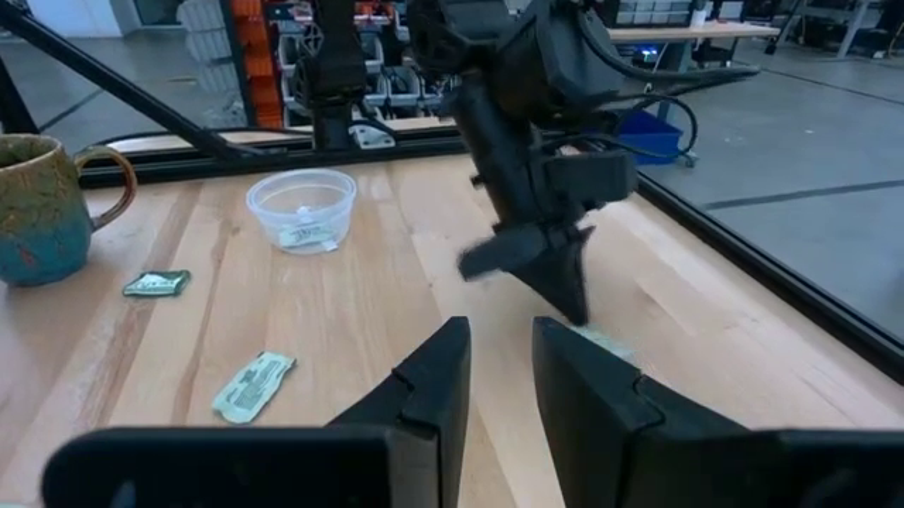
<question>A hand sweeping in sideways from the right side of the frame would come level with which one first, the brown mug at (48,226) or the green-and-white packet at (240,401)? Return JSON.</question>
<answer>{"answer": "the green-and-white packet"}</answer>
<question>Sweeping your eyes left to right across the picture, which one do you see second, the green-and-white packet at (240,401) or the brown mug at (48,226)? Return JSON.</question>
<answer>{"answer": "the green-and-white packet"}</answer>
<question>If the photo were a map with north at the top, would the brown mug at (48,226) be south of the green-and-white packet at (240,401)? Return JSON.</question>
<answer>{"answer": "no"}</answer>
